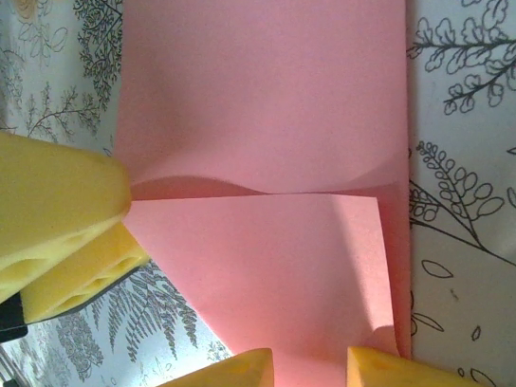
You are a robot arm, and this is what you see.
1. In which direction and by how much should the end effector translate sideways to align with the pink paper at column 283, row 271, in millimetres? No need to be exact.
Left by 7 mm
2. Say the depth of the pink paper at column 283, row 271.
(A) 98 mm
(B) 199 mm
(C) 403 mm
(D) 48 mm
A
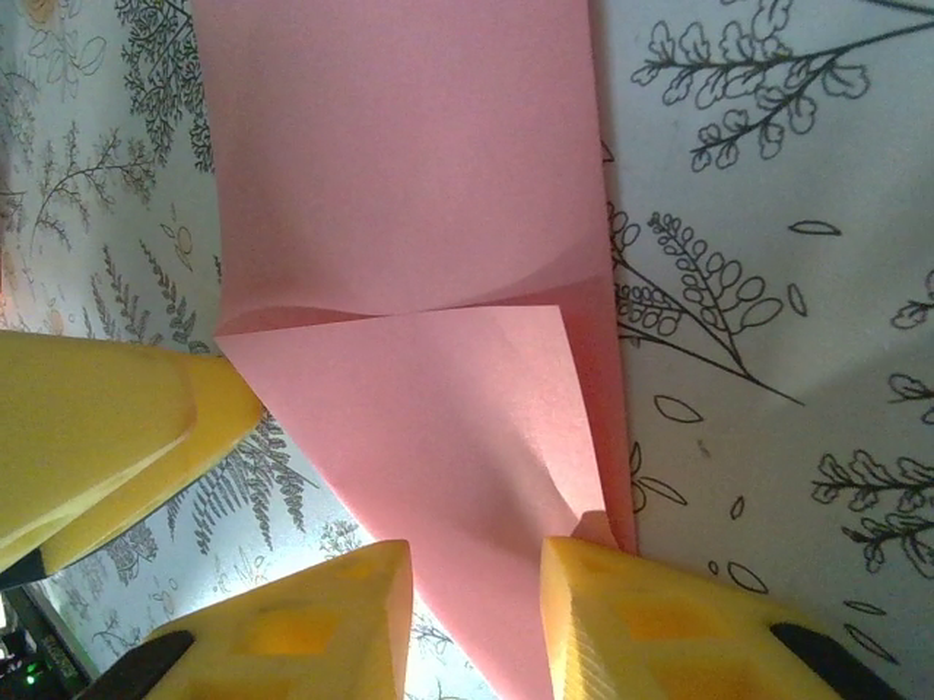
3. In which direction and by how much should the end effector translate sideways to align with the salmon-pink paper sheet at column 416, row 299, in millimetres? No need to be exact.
Left by 11 mm
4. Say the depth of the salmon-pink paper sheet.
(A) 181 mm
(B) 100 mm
B
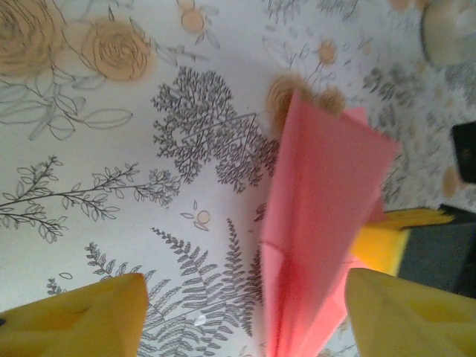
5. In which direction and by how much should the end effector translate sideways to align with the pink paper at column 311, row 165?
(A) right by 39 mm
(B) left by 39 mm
A
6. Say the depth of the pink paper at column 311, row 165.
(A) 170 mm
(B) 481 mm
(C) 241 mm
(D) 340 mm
A
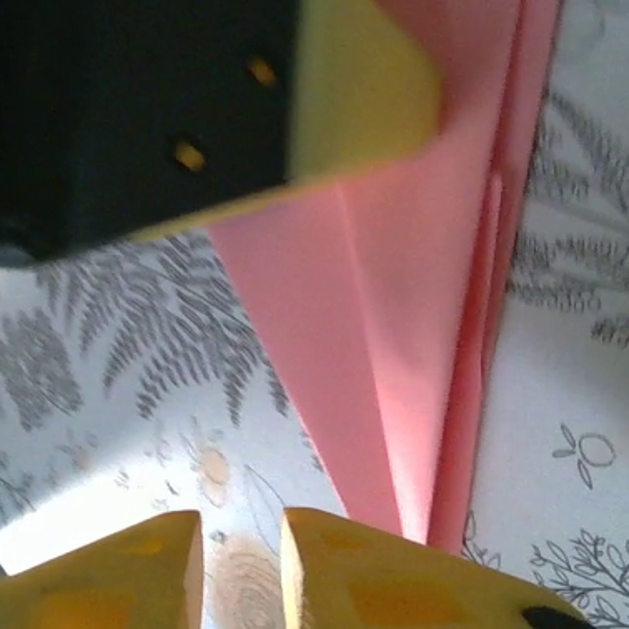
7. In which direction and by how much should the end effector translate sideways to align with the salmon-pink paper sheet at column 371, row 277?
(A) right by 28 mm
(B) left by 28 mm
A
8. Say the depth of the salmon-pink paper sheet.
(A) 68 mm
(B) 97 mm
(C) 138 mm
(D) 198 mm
C
